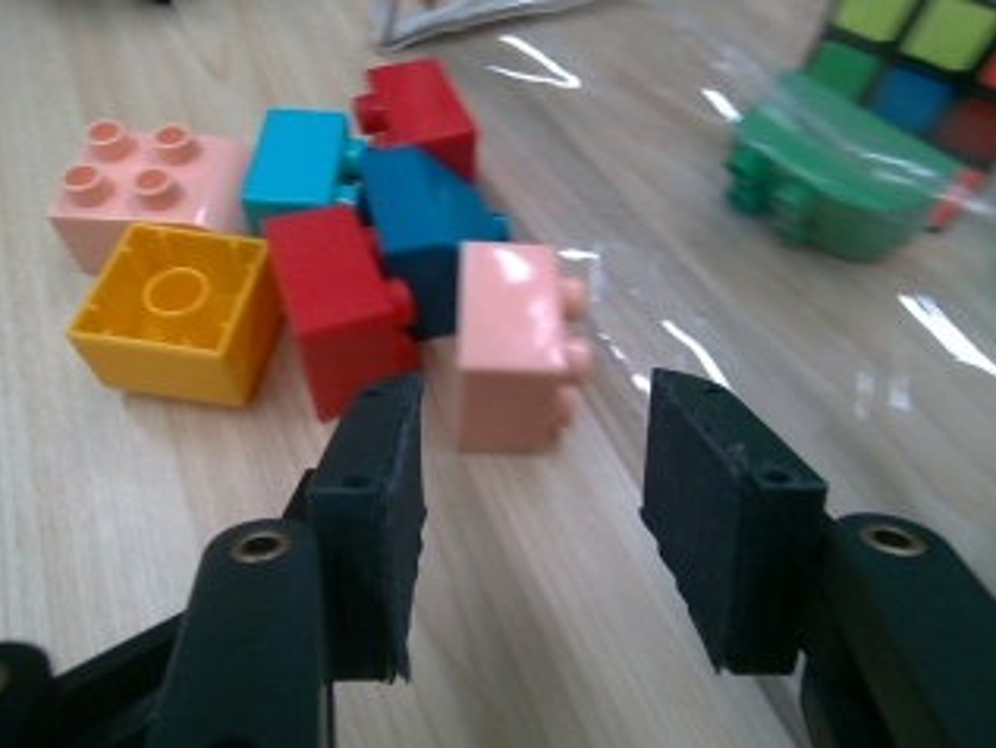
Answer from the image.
From the camera's view, which side of the green brick at (834, 177) should you push, left or right, to slide it toward the pale pink brick at (507, 350)?
Options: right | left
=> right
If the picture were reflected across its vertical centre line, is the green brick at (834, 177) then to the left or right of the pale pink brick at (507, 350)?
Options: left | right
=> left
